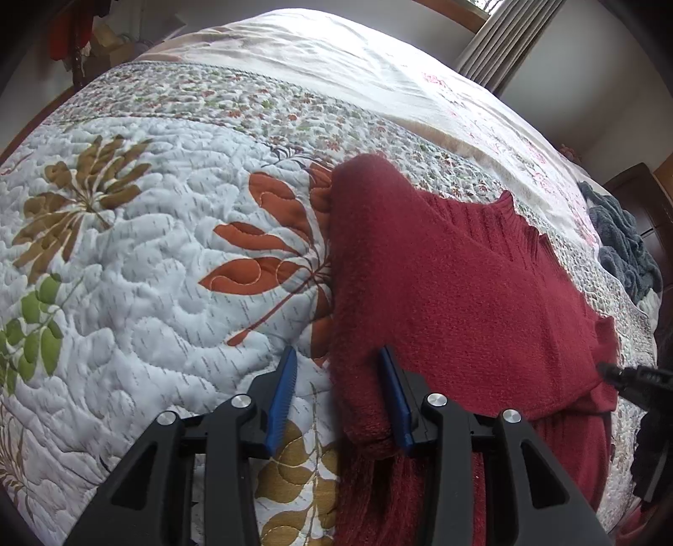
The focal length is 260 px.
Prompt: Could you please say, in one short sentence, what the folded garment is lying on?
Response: The folded garment is lying on a leaf-patterned quilt on the bed.

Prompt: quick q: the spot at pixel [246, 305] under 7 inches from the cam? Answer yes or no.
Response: Yes.

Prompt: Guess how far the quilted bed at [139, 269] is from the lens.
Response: Maybe 3.7 inches.

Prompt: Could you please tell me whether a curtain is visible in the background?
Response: Yes, it is.

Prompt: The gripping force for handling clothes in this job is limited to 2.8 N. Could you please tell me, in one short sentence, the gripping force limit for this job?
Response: The gripping force limit is 2.8 N.

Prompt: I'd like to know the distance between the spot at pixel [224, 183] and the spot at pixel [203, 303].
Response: 3.0 inches or so.

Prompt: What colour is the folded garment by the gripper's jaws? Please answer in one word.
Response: Red

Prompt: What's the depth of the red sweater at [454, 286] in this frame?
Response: It's about 6.0 inches away.

